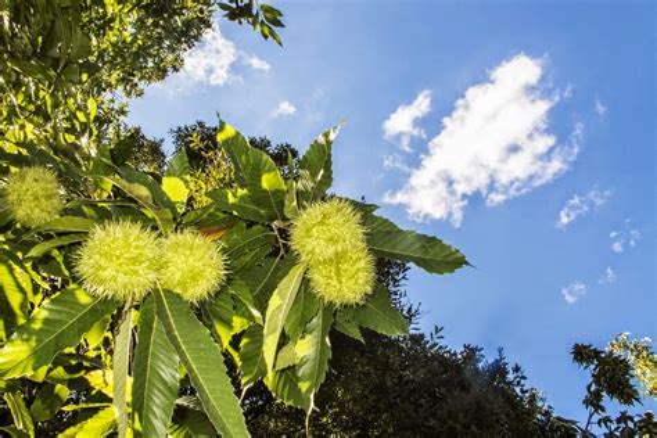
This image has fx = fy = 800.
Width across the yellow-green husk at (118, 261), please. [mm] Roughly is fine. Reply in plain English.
It's about 63 millimeters across.

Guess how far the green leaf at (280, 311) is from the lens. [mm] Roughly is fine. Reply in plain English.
I'd estimate 587 millimeters.

